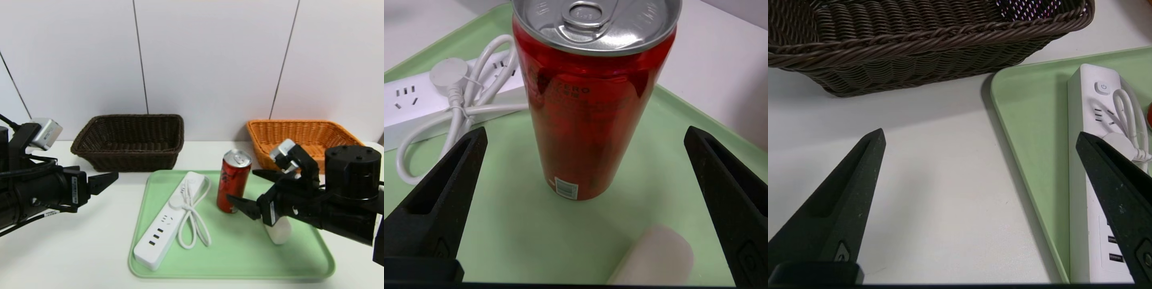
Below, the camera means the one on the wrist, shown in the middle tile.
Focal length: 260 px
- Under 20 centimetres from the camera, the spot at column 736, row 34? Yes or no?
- no
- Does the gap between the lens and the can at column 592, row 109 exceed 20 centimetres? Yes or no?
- no
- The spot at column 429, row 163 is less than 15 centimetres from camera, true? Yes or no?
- no
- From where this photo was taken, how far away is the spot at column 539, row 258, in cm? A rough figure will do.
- 18 centimetres
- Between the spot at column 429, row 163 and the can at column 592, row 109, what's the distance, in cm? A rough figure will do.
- 18 centimetres
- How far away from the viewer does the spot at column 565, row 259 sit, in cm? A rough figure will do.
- 18 centimetres
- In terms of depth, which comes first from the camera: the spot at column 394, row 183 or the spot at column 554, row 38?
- the spot at column 554, row 38
